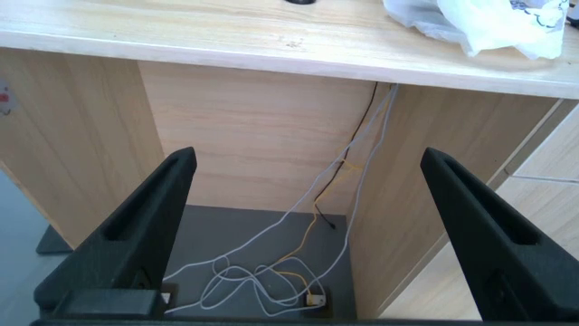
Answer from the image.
Prompt: dist point (293, 305) to point (99, 62) in millimetres?
Response: 936

Prompt: what depth is point (188, 234) at
I need it in millimetres.
Response: 1222

Prompt: What's the range from the camera to point (179, 31) in millimetres?
Response: 335

Prompt: depth of point (293, 305)
I need it in millimetres.
Response: 1079

Prompt: Point (253, 309) and point (99, 62): which one is nearer to the camera?
Response: point (99, 62)

Prompt: Give the range difference of point (328, 229) relative to point (469, 28). I need it in millimetres.
Response: 949

